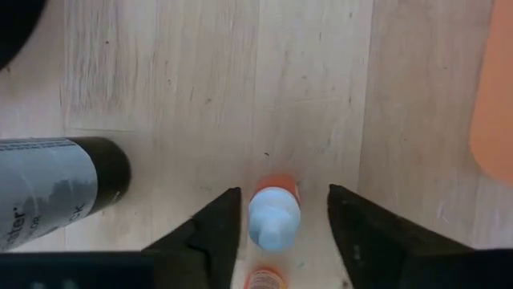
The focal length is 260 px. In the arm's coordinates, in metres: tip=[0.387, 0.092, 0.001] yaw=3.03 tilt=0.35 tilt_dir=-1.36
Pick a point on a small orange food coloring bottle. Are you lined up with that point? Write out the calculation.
Small orange food coloring bottle: at (274, 218)
Where the gripper would land: (282, 192)
Error right in the image ≈ -0.001 m
Error up in the image ≈ -0.001 m
Image right, in the arm's axes = (cos(yaw), sin(yaw)) = (cos(3.03), sin(3.03)) = (-0.994, 0.111)
Image up, in the arm's axes = (-sin(yaw), cos(yaw)) = (-0.111, -0.994)
Move = error right × image right + error up × image up = -0.001 × (-0.994, 0.111) + (-0.001) × (-0.111, -0.994) = (0.001, 0.001) m
New position = tip + move = (0.387, 0.092) + (0.001, 0.001) = (0.388, 0.093) m
Length of the move = √(0.001² + 0.001²) = 0.001 m
Lined up (within 0.02 m)? 0.001 < 0.02, so yes
